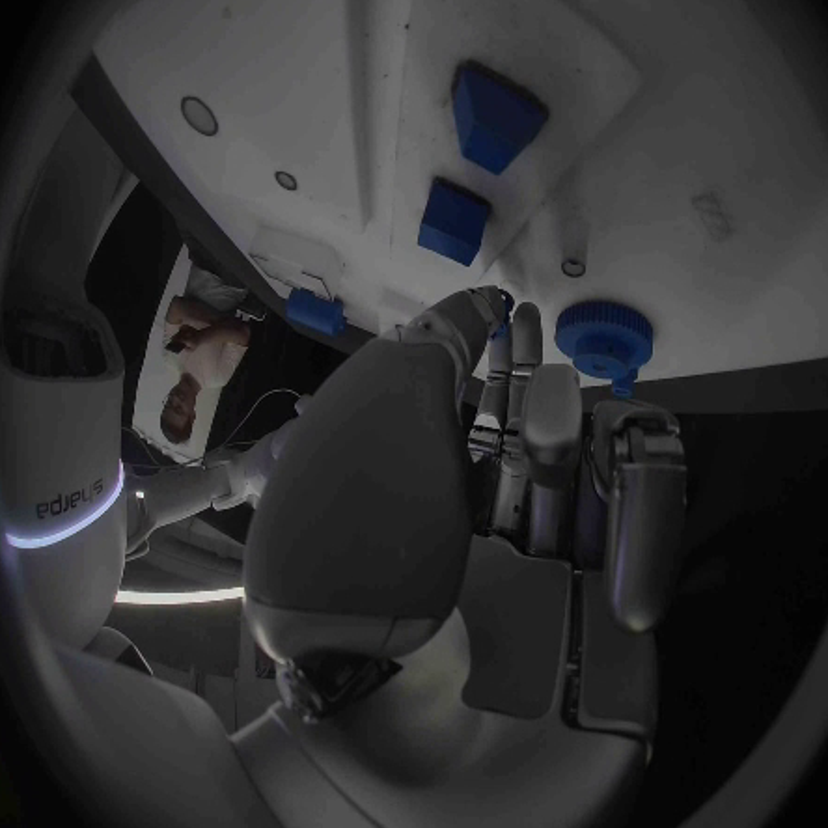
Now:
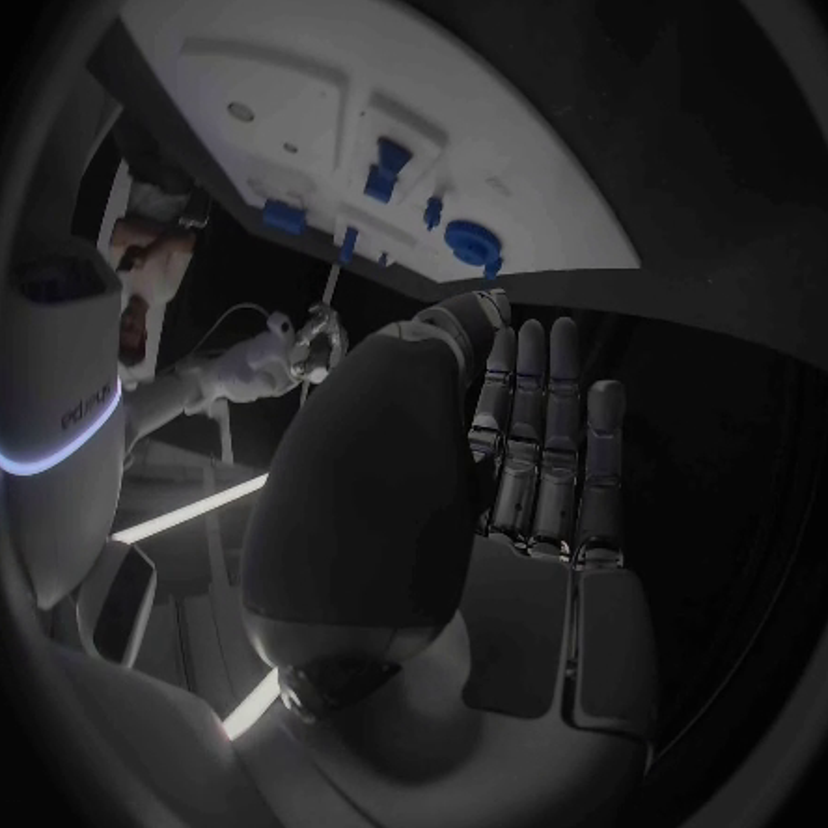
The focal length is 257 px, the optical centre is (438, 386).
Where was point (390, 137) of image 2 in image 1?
[488, 60]
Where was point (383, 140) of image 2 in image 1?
[469, 72]
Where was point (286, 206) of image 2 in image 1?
[312, 295]
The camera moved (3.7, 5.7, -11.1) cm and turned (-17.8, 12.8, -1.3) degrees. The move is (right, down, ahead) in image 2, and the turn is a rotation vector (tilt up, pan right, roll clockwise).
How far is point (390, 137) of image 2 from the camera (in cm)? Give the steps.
Same point in image 1: (488, 60)
Lens distortion: too large to triangulate
Estimated depth ≈ 13.1 cm
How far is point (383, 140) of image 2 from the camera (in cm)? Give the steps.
Same point in image 1: (469, 72)
Lens distortion: too large to triangulate
Estimated depth ≈ 13.4 cm
